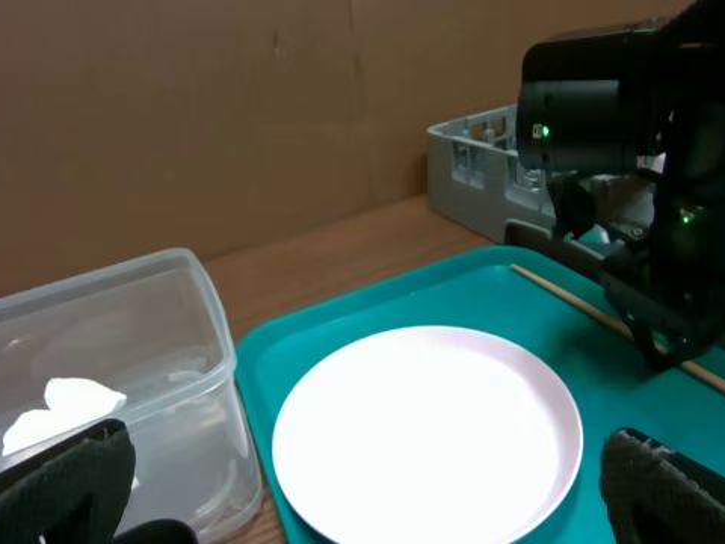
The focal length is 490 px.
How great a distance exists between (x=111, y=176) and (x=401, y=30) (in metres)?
0.38

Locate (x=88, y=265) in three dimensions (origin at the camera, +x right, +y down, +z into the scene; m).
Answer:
(-0.310, -0.008, 0.558)

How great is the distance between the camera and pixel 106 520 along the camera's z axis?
87 mm

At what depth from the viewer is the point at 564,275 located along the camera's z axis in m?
0.44

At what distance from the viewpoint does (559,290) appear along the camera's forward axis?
0.43 metres

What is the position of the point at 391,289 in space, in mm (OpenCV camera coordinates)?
(28, 16, 467)

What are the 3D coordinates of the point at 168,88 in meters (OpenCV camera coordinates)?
(-0.205, -0.195, 0.521)

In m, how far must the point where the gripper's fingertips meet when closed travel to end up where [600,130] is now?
0.21

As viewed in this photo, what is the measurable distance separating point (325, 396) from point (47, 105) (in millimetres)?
406

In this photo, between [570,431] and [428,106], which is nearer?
[570,431]

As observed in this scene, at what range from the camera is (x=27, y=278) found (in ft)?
1.76

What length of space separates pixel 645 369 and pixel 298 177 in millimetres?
437

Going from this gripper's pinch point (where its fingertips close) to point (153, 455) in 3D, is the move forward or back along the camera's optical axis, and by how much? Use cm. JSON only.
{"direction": "forward", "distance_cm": 13.6}

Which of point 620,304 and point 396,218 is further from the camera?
point 396,218

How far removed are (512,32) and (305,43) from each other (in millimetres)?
298

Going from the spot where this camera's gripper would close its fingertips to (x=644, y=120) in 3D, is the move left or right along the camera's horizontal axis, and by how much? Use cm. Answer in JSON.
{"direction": "right", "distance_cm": 13.1}

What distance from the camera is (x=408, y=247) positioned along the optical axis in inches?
22.25

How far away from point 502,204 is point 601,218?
0.690ft

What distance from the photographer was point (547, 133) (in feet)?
0.82

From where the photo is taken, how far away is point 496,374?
34.8 cm

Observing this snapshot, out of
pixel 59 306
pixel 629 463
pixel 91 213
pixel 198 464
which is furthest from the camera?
pixel 91 213

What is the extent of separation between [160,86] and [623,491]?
21.83 inches

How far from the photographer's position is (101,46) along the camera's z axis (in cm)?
48.3

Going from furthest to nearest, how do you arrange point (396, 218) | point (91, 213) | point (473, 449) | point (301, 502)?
1. point (396, 218)
2. point (91, 213)
3. point (473, 449)
4. point (301, 502)

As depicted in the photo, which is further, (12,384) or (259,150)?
(259,150)

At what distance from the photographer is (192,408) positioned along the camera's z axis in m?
0.23

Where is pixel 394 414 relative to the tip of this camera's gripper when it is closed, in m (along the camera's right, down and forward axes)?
(0.022, 0.062, 0.236)
